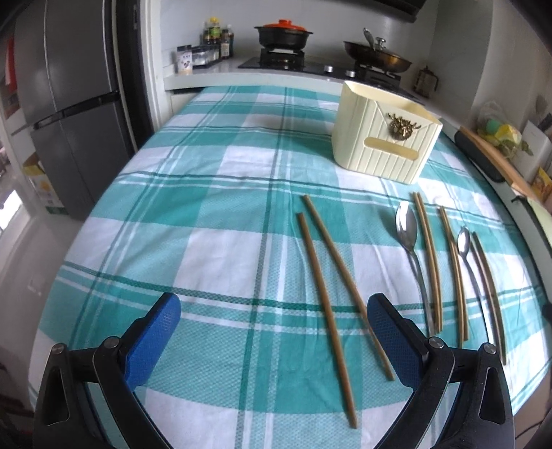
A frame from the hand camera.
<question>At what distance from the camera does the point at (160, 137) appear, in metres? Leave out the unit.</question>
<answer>0.381</answer>
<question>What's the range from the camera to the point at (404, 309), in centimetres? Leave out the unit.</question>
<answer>18.8</answer>
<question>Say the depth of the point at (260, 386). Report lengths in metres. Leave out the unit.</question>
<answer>0.138</answer>
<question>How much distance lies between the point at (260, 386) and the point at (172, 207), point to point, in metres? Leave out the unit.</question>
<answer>0.221</answer>
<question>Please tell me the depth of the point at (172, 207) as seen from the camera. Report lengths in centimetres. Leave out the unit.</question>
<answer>25.6</answer>
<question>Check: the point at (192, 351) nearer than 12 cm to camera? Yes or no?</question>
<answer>No</answer>
